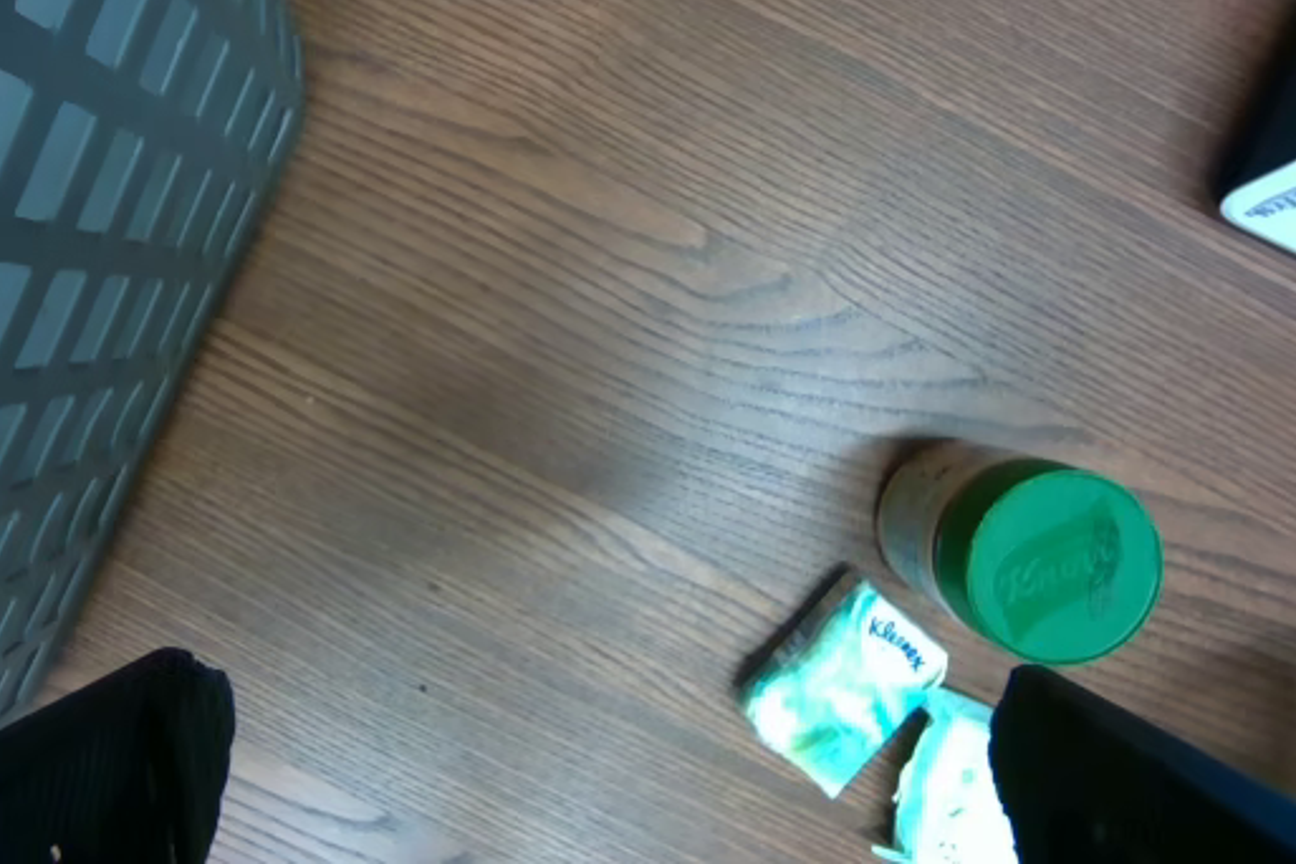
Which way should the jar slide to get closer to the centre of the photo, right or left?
Left.
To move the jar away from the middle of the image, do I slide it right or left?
Right.
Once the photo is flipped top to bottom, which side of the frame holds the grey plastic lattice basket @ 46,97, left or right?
Left.
